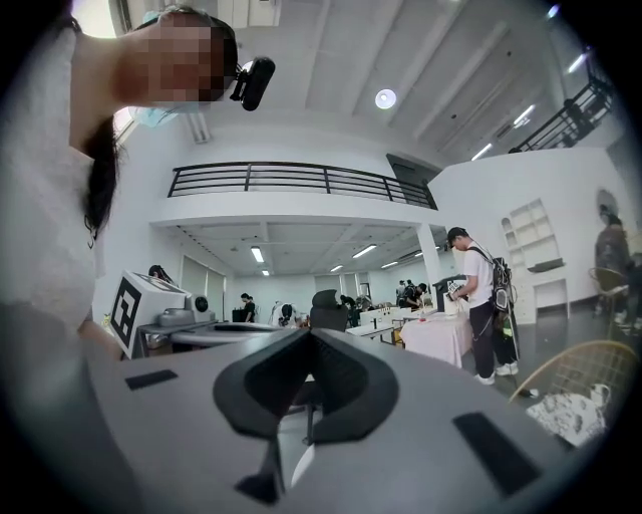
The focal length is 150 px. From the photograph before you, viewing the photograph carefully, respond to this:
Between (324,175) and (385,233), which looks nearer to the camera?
(324,175)

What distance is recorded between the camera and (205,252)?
3.833 m

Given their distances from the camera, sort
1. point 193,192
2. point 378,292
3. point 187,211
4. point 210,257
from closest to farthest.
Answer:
point 187,211, point 193,192, point 210,257, point 378,292

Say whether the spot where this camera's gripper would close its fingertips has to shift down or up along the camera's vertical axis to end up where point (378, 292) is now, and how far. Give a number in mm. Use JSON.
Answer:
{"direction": "down", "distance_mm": 1306}

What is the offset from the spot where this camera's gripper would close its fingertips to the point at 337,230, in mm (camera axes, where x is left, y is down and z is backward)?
(-502, -664, -3416)

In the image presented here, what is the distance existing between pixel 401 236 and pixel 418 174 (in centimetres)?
344.8

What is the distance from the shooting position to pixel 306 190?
2.841m

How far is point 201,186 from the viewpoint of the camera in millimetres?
2375

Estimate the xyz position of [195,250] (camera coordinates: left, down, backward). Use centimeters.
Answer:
(319.2, -15.2, -336.3)

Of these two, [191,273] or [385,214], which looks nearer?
[385,214]

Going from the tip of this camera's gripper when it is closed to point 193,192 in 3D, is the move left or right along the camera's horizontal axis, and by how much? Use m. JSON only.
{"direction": "left", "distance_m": 2.386}

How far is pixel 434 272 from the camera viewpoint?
2.661 meters

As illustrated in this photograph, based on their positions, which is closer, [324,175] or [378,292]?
[324,175]

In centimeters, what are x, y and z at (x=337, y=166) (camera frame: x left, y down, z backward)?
(-48.7, -209.2, -319.7)

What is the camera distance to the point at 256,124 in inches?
115.71

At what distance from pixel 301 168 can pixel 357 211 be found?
4.946 ft

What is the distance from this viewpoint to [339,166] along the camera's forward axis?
320.8 centimetres

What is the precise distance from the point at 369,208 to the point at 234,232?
9.480 feet

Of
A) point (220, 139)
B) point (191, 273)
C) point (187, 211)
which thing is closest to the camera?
point (187, 211)

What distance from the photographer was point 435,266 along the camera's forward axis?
269.4 cm

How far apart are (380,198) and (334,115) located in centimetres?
276.3

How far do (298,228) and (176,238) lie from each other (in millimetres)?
2758

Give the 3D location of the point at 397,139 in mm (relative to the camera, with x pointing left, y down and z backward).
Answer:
(-2698, -3896, -3934)

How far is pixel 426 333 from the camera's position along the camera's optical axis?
117.9cm

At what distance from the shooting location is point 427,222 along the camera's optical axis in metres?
3.073

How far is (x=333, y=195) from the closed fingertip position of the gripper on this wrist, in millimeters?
2784

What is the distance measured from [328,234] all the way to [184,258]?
3.653m
